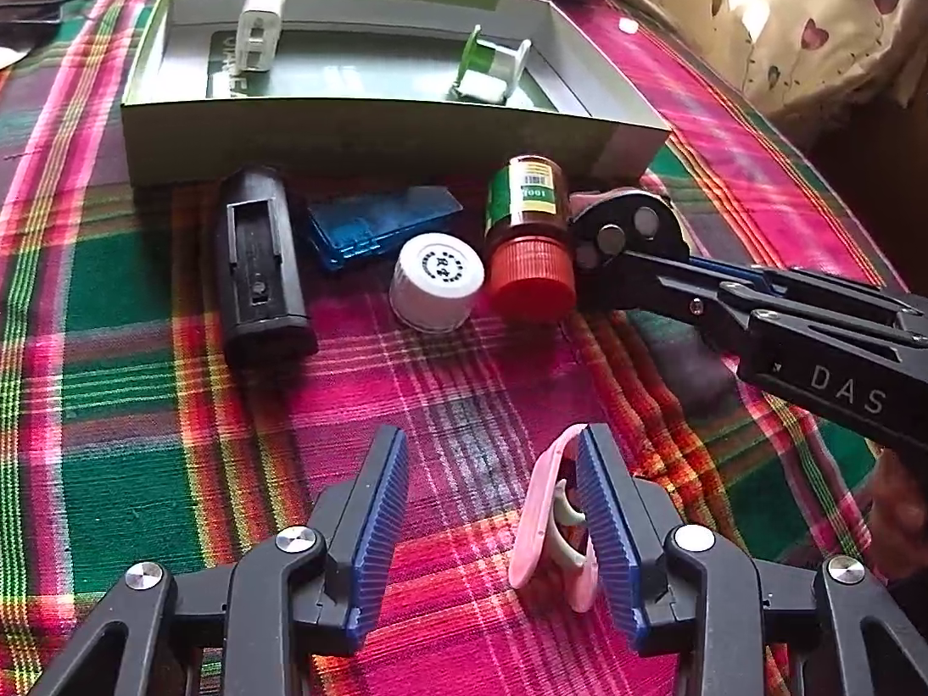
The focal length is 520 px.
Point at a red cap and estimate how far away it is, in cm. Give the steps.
Location: (530, 269)
Edges: (531, 236), (531, 322)
Apparent size = 322 - 236 = 86 px
True size ≈ 2.8 cm
Depth = focal length × true size / apparent size = 520 × 2.8 / 86 = 16.9 cm
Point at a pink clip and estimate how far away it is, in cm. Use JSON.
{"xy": [544, 514], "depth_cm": 12.2}
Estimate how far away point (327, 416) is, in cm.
13.6
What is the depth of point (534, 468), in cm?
13.7
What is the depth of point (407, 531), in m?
0.12
